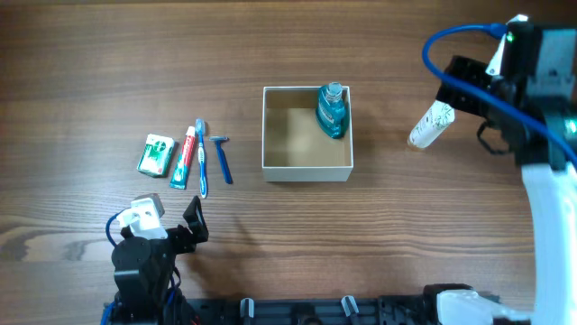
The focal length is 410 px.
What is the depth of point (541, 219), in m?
0.41
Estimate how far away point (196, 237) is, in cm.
74.1
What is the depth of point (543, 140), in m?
0.39
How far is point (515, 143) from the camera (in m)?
0.41
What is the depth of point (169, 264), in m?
0.68
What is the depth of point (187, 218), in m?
0.71
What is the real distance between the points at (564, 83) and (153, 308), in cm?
61.3
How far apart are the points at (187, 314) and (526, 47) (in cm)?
64.3
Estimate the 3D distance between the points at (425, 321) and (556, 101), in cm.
45.8
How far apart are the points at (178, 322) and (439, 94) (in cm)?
55.2
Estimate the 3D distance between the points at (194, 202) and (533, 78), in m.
0.56
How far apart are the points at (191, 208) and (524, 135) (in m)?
0.53
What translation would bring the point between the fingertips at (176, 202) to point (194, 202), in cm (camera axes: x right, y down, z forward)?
4.4, -0.4, -4.2
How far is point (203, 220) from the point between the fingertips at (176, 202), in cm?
7.6
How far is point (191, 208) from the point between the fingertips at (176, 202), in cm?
8.0
